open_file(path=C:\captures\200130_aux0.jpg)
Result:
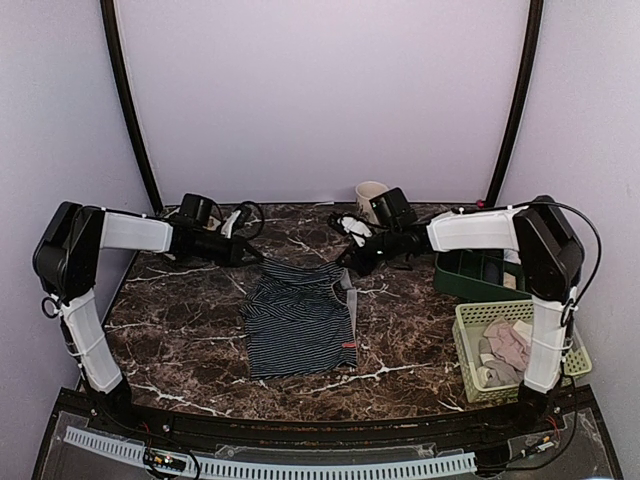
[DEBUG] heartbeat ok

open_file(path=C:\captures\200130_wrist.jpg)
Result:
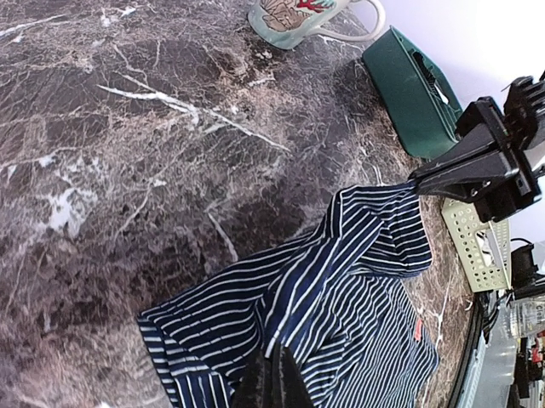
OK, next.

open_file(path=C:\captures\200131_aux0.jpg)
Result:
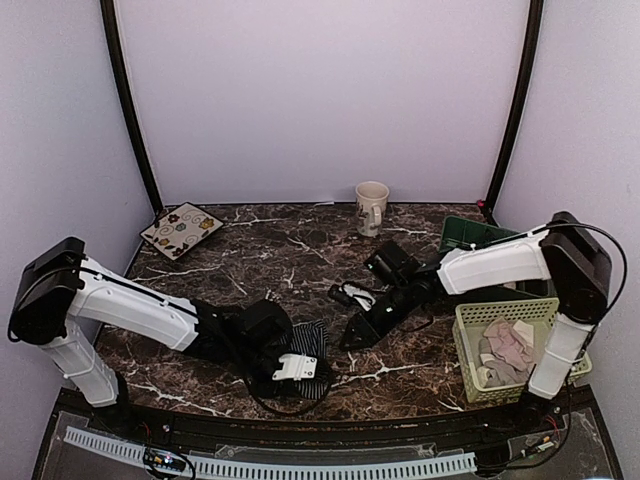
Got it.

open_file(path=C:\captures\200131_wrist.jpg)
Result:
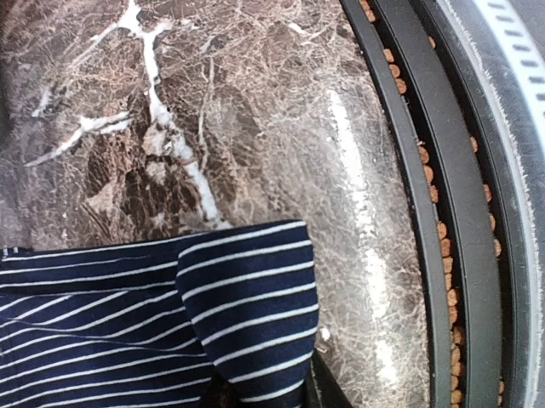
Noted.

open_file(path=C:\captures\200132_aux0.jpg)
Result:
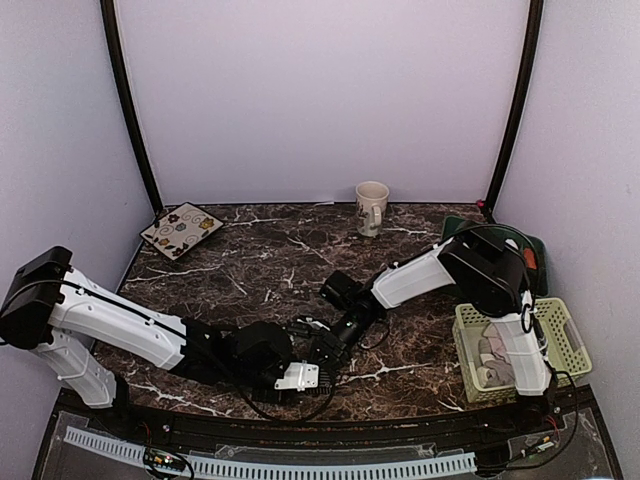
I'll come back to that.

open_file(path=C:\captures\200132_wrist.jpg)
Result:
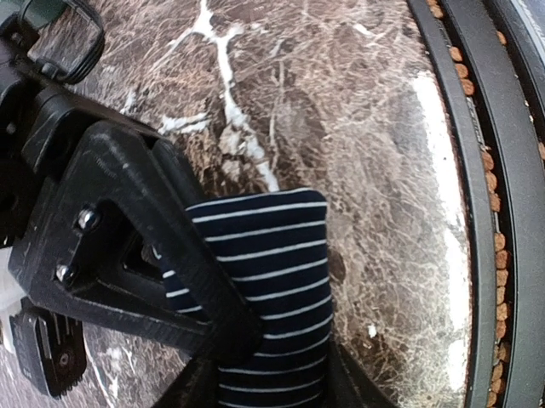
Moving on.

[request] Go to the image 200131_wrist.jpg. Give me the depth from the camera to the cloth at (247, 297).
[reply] 7.4 cm
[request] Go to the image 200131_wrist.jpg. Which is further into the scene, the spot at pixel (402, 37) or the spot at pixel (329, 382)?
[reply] the spot at pixel (402, 37)
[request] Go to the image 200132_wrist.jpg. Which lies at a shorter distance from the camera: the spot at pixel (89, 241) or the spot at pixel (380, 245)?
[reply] the spot at pixel (89, 241)
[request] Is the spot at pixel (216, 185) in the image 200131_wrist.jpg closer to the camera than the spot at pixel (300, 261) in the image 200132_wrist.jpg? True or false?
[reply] false
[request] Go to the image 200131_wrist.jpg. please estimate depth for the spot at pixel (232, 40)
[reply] 12.1 cm
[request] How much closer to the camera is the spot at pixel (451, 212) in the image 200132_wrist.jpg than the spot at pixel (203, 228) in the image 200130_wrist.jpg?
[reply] 9.3 cm
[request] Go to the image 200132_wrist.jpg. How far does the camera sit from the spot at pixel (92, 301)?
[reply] 7.7 cm
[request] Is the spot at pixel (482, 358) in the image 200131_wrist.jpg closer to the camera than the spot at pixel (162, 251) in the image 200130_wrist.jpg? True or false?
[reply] true
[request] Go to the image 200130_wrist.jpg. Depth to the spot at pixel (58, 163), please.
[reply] 14.4 cm
